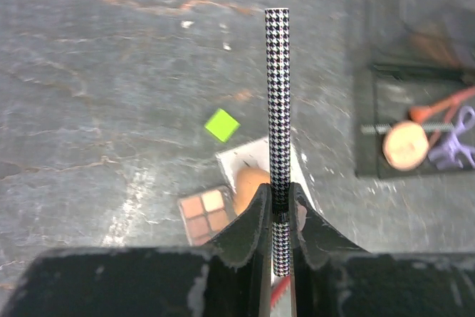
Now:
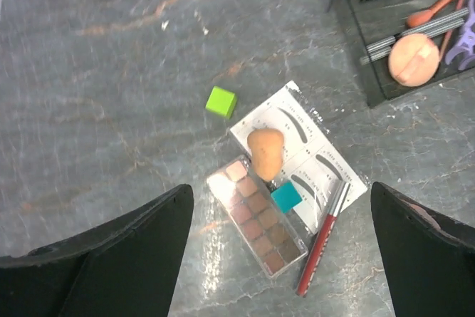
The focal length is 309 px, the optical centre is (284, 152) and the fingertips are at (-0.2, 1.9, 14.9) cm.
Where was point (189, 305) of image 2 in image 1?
out of view
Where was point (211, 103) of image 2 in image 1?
[213, 125]
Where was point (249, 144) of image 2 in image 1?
[236, 178]
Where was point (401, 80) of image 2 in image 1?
[390, 159]
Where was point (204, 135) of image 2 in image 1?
[190, 152]
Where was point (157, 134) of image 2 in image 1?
[139, 134]
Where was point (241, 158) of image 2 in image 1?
[222, 189]
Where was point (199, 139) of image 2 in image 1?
[184, 155]
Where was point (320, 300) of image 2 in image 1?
out of view
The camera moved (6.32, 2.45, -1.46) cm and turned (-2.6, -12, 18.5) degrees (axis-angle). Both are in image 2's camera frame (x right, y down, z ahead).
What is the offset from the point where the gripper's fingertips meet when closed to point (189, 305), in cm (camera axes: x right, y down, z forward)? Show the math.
Same point in image 1: out of view, so can't triangulate
Estimated depth ≈ 32.8 cm
Right of the camera ≈ -10.2 cm
Down from the camera ≈ 16.5 cm
From the fingertips = (right, down, depth) - fingertips = (-10.2, 16.5, 32.8) - (-0.2, 1.9, 14.9) = (-10.0, 14.6, 17.9) cm
Between the fingers? no
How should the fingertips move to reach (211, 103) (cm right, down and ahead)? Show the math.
Same point in image 1: (213, 125)
Lens distortion: small
With the camera's turn undone = (213, 125) rotated by (2.6, 12, -18.5) degrees = (271, 125)
Shift in x = 271 - 211 = 60 px
Pixels from centre = 271 - 284 = -13 px
Depth = (focal length × move right - pixels from centre × move ahead) / shift = (309 × 6.32 - (-13) × (-1.46)) / 60 = (1952.88 - 18.98) / 60 = 1933.9 / 60 = 32.2 cm
Right of the camera = (x - centre x) × depth / focal length = (211 - 284) × 32.2 / 309 = -7.6 cm
Down from the camera = (y - centre y) × depth / focal length = (103 - 152) × 32.2 / 309 = -5.1 cm
From the fingertips = (right, down, depth) - fingertips = (-7.6, -5.1, 32.2) - (-0.2, 1.9, 14.9) = (-7.4, -7.0, 17.3) cm
Between the fingers? no
